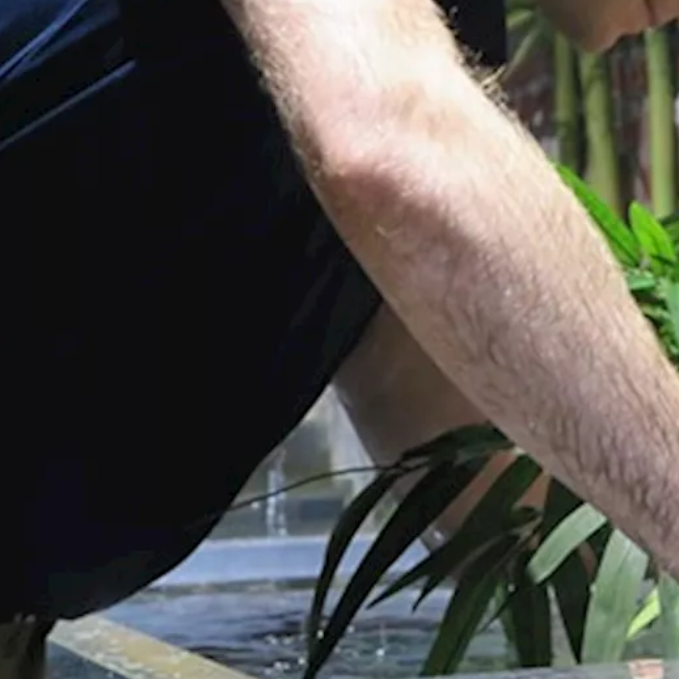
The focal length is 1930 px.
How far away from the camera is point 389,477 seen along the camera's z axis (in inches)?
49.7

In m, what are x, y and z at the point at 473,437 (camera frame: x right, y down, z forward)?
(0.08, 0.06, 1.21)

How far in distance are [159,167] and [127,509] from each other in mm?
183

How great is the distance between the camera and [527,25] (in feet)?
8.11

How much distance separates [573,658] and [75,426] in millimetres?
565

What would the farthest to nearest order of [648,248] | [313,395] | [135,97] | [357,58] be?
[648,248] > [313,395] > [135,97] > [357,58]

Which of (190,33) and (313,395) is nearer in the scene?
(190,33)

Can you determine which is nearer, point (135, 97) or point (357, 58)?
point (357, 58)

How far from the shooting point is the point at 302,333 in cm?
98

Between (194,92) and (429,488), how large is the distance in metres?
0.46

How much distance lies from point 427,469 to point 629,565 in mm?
140

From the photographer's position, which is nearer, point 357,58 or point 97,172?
point 357,58

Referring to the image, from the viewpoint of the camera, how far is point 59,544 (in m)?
0.92

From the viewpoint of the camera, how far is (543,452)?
2.35ft

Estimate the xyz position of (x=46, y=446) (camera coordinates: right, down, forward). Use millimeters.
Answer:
(-134, 49, 886)

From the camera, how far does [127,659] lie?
1072 millimetres

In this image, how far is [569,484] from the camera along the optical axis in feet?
2.37

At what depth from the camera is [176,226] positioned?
868mm

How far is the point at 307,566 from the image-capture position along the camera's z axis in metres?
2.06

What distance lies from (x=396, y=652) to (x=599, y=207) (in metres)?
0.40

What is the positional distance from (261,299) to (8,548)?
0.17 m

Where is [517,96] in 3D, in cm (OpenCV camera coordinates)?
(27, -37, 293)

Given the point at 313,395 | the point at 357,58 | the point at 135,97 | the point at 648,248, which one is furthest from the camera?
the point at 648,248
